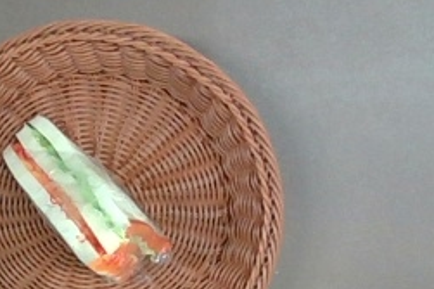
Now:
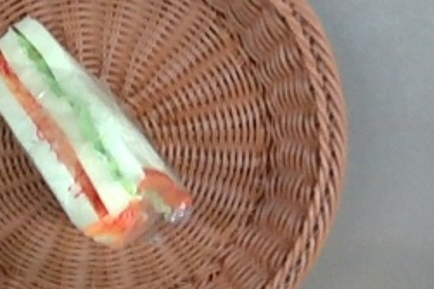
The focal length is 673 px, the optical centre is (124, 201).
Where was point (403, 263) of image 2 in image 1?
[344, 286]
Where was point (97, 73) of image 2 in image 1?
[92, 153]
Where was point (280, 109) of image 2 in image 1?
[233, 172]
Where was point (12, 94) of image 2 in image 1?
[30, 172]
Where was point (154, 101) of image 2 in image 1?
[137, 171]
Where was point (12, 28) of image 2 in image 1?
[27, 124]
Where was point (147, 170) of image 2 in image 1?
[132, 220]
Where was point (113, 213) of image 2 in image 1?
[109, 253]
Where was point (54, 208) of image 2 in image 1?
[65, 258]
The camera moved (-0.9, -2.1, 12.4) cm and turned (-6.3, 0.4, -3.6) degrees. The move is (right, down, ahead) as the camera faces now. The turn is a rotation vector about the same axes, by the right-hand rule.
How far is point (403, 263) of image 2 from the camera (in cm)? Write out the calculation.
In image 1: (344, 286)
Lens distortion: small
Without the rotation = (344, 286) rotated by (6.3, -0.4, 3.6) degrees = (333, 225)
Parallax in x = 333 - 403 = -70 px
Pixels from centre = 333 - 124 = 209 px
Depth = (focal length · move right - pixels from centre · move ahead) / parallax = (673 · (-0.9) - 209 · 12.4) / (-70) = (-605.7 - 2591.6) / (-70) = -3197.3 / (-70) = 45.7 cm
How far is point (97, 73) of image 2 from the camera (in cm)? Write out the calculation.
In image 1: (92, 153)
Lens distortion: small
Without the rotation = (92, 153) rotated by (6.3, -0.4, 3.6) degrees = (92, 76)
Parallax in x = 92 - 97 = -5 px, too small to triangulate
Estimated depth ≈ 41.6 cm
